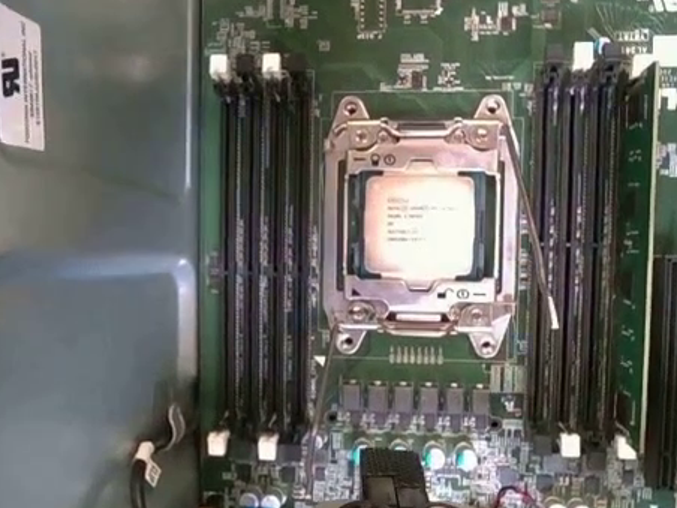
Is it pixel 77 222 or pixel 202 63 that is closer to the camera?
pixel 77 222

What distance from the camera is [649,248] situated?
19.6 cm

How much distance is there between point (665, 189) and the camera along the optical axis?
0.227 m

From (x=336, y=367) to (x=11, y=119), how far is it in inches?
5.85

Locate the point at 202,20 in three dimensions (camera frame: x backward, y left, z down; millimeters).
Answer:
(-247, 55, -95)

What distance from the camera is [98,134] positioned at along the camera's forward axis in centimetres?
17.1

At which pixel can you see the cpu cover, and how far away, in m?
(417, 147), 0.230 m

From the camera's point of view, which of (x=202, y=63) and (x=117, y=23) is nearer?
(x=117, y=23)

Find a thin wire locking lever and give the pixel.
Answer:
(535,248)

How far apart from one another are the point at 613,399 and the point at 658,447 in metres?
0.026

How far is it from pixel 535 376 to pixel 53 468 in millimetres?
170

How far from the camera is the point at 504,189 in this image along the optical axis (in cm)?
23.1

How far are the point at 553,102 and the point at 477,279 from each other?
0.073m

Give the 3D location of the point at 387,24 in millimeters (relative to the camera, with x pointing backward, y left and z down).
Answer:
(-239, -19, -90)

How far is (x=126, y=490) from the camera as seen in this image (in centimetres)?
19.1

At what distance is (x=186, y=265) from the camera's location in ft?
0.782

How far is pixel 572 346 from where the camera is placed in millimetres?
226

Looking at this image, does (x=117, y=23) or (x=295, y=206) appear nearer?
(x=117, y=23)

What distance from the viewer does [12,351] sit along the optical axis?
13.7 centimetres
